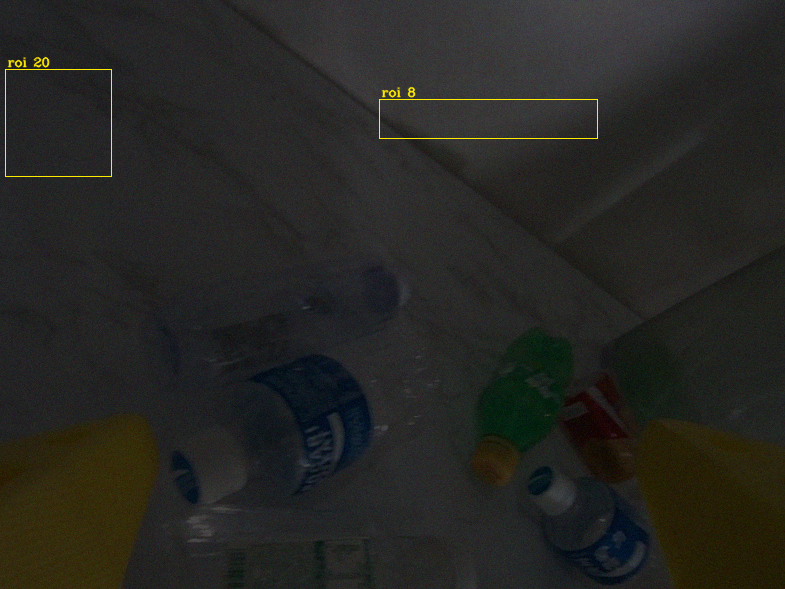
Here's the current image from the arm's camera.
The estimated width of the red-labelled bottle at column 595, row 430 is 59 millimeters.
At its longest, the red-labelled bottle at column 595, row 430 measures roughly 95 millimeters.
